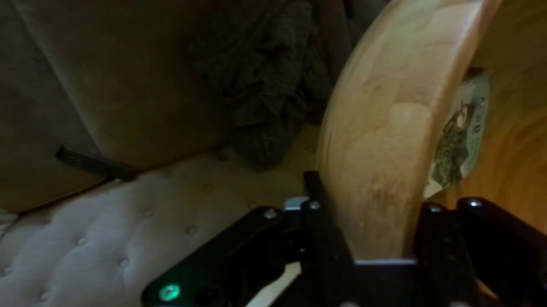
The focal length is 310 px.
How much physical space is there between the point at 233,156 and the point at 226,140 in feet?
0.190

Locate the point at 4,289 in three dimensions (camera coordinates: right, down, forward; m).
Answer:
(-0.570, 0.284, 0.660)

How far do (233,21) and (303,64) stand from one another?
20.5cm

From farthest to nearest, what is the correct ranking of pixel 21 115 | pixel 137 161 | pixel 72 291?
pixel 137 161, pixel 21 115, pixel 72 291

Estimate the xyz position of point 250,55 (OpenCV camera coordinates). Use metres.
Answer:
(-0.057, -0.229, 0.716)

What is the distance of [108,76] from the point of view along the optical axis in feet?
2.484

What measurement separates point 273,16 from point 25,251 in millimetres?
780

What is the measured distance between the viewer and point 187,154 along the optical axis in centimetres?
91.8

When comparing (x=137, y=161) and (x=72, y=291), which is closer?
(x=72, y=291)

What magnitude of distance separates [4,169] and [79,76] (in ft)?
0.903

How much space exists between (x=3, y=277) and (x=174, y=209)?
374 millimetres

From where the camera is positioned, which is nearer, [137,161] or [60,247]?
[60,247]

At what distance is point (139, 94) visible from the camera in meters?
0.794

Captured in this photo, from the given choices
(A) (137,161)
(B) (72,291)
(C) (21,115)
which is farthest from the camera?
(A) (137,161)

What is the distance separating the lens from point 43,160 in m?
0.766

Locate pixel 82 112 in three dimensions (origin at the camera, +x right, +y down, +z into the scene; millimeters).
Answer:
(-475, -106, 774)

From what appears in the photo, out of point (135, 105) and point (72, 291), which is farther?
point (135, 105)

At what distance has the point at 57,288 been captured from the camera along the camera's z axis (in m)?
0.663

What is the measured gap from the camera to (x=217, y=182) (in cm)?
85.3

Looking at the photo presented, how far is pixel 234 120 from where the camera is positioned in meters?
0.782

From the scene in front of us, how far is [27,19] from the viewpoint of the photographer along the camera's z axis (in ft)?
2.210

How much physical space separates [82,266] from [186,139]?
1.287ft

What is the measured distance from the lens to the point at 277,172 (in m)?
0.862
